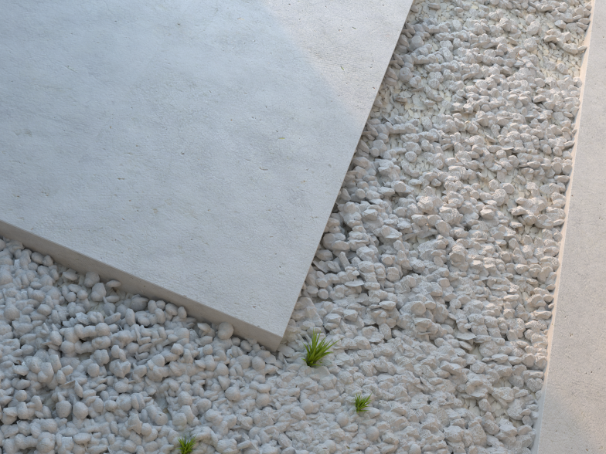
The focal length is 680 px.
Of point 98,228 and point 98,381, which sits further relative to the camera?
point 98,228

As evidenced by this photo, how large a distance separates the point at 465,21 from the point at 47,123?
6.35ft

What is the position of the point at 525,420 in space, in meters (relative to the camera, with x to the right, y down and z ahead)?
(0.69, 0.60, 2.07)

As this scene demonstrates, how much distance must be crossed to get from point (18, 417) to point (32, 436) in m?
0.06

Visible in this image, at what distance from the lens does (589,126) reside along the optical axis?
9.45ft

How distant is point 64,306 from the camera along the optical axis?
75.8 inches

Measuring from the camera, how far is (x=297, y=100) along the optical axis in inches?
96.9

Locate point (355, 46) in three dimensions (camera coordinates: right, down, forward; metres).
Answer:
(0.20, -0.70, 2.70)

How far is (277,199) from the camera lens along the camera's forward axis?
7.20 feet

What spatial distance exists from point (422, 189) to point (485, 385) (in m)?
0.77

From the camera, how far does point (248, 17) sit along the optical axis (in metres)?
2.64

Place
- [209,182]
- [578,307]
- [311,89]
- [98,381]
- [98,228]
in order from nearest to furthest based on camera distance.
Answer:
1. [98,381]
2. [98,228]
3. [209,182]
4. [578,307]
5. [311,89]

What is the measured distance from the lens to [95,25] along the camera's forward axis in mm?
2423

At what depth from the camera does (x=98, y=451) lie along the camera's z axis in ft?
5.59

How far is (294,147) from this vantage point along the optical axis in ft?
7.67

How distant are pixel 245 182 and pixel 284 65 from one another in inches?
22.8

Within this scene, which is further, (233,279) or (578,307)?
(578,307)

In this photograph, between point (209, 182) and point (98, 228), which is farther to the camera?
point (209, 182)

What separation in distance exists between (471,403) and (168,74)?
148cm

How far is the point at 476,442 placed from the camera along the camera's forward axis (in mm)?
1983

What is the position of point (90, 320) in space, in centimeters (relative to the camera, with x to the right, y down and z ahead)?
(-59, 26, 187)

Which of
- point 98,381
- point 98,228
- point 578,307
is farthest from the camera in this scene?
point 578,307

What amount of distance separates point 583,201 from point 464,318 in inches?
30.7
